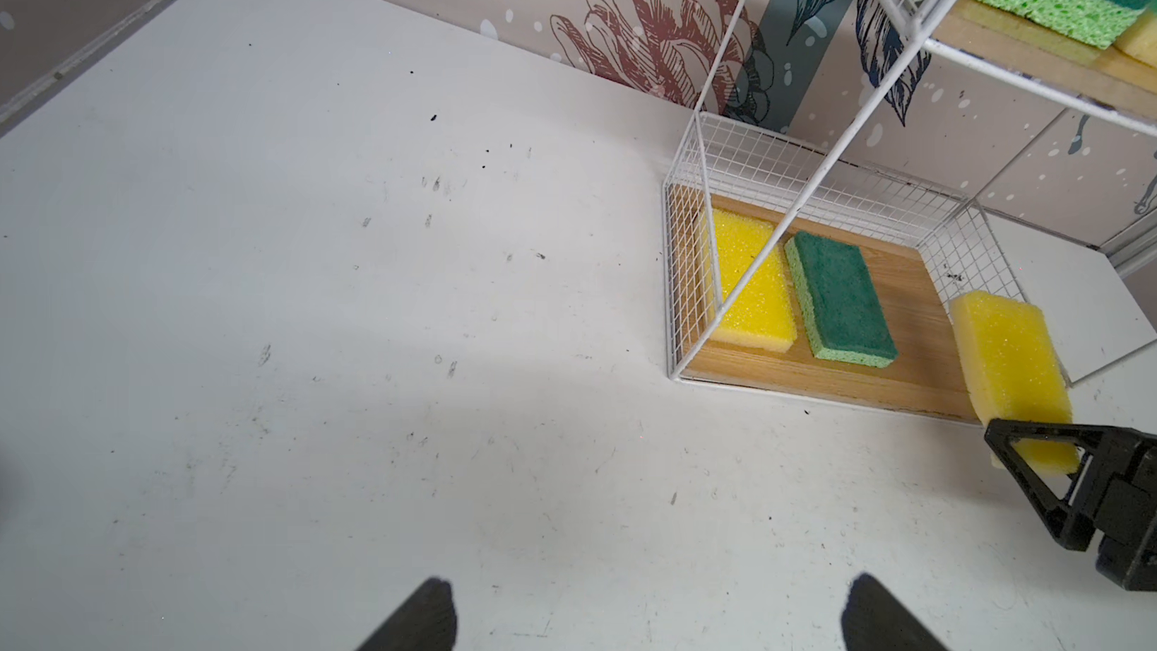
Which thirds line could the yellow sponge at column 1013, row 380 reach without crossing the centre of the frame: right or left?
right
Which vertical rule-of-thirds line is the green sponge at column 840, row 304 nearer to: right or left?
right
